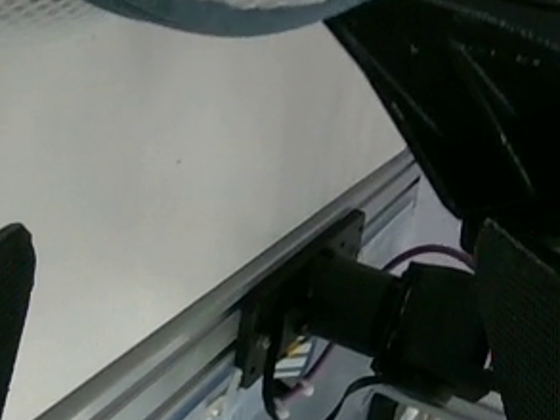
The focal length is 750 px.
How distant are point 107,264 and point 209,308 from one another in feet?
0.380

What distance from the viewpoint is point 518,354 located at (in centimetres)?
12.6

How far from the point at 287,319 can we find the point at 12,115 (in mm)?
316

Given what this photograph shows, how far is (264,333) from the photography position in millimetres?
511

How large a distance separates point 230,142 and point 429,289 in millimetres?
192

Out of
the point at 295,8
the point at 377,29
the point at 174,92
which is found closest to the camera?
the point at 295,8

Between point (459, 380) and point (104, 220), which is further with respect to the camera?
point (459, 380)

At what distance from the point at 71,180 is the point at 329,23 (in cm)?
14.5

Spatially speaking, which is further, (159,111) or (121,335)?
(121,335)

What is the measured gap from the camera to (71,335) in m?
0.324

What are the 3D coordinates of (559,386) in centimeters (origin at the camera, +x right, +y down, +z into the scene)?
(3.9, 2.5, 11.0)

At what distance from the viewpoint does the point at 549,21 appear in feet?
0.569

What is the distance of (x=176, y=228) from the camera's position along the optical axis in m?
0.380

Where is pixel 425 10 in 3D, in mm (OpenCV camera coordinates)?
(34, -47, 175)

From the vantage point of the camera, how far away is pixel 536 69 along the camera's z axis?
0.581ft

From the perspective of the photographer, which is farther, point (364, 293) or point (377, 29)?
point (364, 293)

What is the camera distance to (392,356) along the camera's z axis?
50.9 cm

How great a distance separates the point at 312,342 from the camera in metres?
0.610

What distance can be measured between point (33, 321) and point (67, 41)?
112 mm

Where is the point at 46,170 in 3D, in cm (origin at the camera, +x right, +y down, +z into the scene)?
(-8.7, -1.5, 27.5)

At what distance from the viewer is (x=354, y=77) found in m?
0.556

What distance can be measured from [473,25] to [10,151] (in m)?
0.161

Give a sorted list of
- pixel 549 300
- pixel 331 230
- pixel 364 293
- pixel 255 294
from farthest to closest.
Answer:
pixel 331 230 > pixel 364 293 > pixel 255 294 > pixel 549 300
